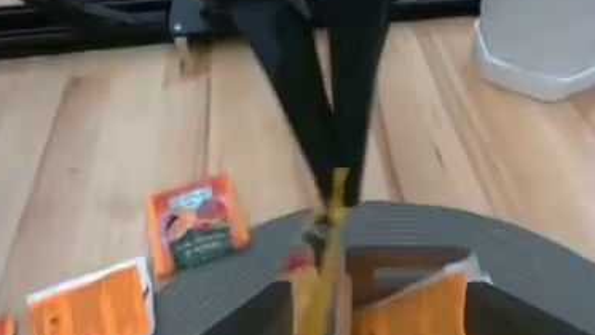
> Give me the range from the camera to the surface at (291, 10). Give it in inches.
The surface at (291, 10) is at a depth of 5.1 in.
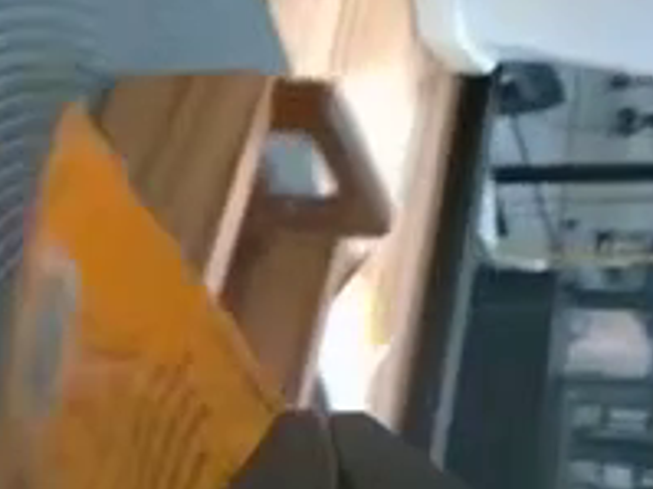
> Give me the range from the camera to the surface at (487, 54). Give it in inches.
The surface at (487, 54) is at a depth of 22.9 in.
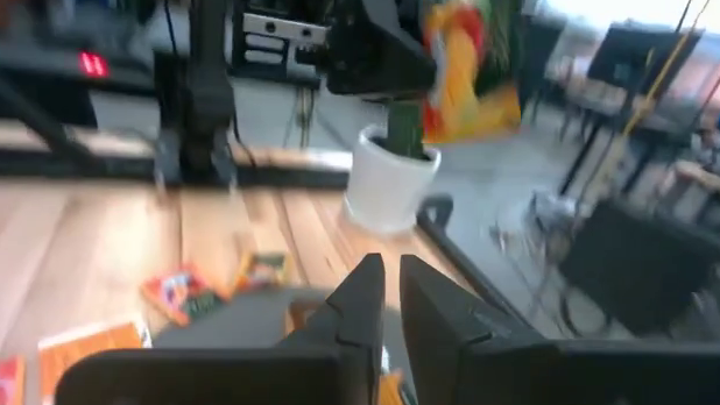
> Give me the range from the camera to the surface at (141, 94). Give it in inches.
The surface at (141, 94) is at a depth of 32.0 in.
